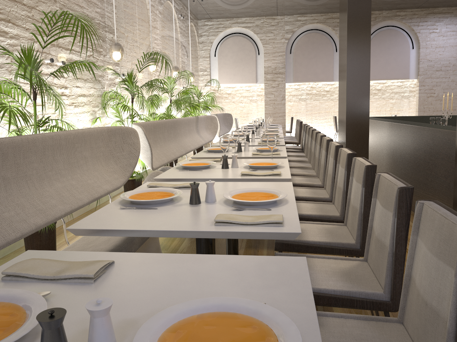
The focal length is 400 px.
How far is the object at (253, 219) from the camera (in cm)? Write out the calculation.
Endpoints: (214, 219), (282, 219)
Actual size ≈ 28.3 cm
Apparent size = 282 - 214 = 68 px
Depth = focal length × actual size / apparent size = 400 × 28.3 / 68 = 166.5 cm
